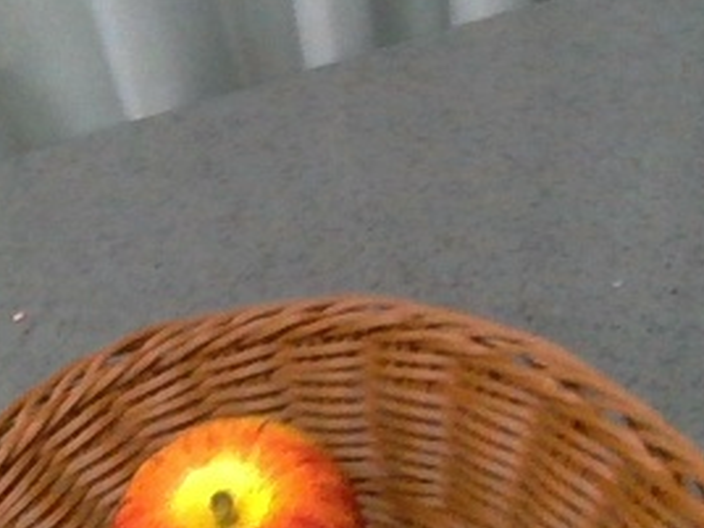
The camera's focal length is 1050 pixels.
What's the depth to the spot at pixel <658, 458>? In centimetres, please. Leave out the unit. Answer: 28.3
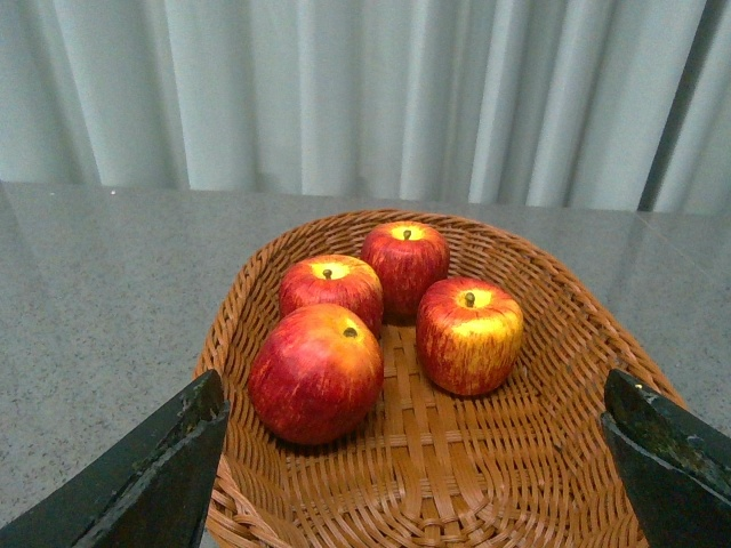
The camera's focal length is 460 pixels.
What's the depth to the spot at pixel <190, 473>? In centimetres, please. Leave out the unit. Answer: 8.2
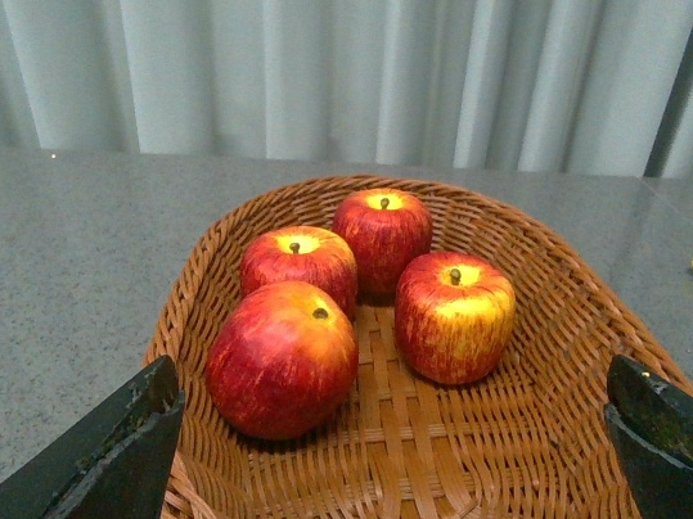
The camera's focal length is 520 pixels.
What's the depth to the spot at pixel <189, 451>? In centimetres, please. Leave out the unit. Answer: 20.1
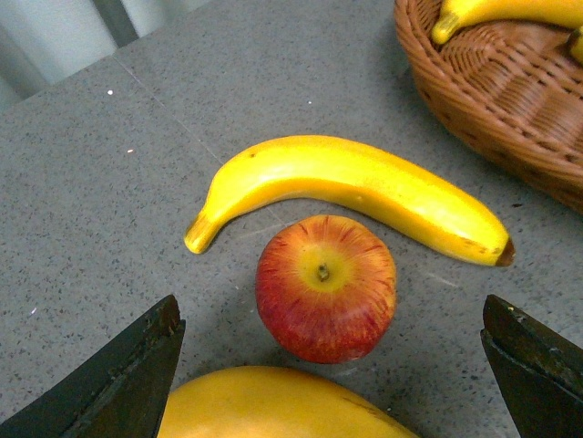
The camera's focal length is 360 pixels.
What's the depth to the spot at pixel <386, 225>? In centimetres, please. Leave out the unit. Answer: 23.7
